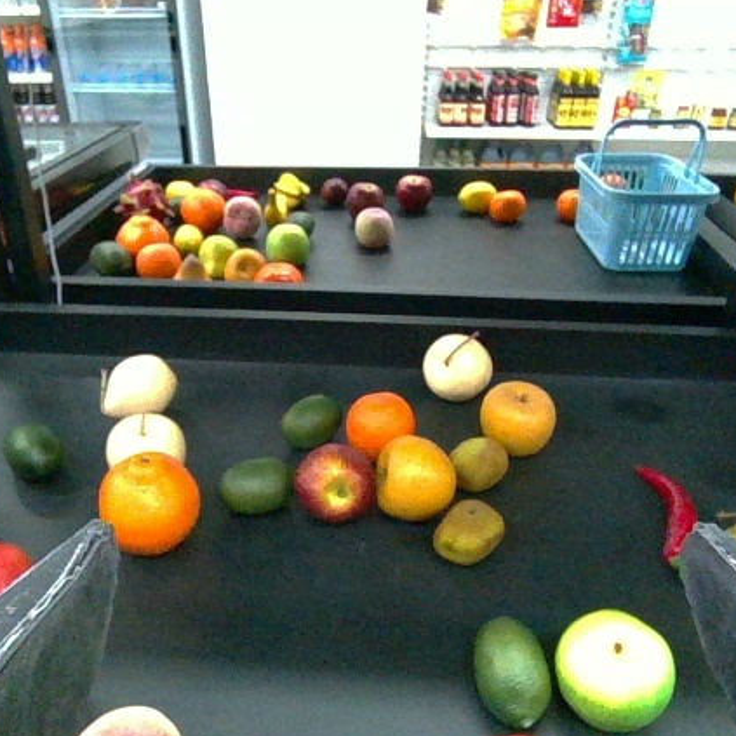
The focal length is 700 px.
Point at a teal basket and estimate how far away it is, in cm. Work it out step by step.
Position in the image: (641, 227)
Opposite edges: (580, 194), (719, 194)
Size in the image = 719 - 580 = 139 px
Actual size ≈ 28.4 cm
Depth = focal length * actual size / size in the image = 700 * 28.4 / 139 = 143.0 cm
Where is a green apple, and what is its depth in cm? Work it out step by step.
Position in the image: (613, 663)
Opposite edges: (574, 710), (654, 630)
Size in the image = sqrt((654 - 574)^2 + (710 - 630)^2) = 113 px
Actual size ≈ 8.7 cm
Depth = focal length * actual size / size in the image = 700 * 8.7 / 113 = 53.9 cm
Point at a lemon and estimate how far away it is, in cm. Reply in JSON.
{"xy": [474, 197], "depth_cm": 182.7}
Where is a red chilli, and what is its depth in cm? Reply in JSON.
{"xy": [679, 505], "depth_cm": 72.8}
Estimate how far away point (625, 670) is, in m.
0.505
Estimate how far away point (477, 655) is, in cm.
55.3
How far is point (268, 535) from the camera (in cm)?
71.0
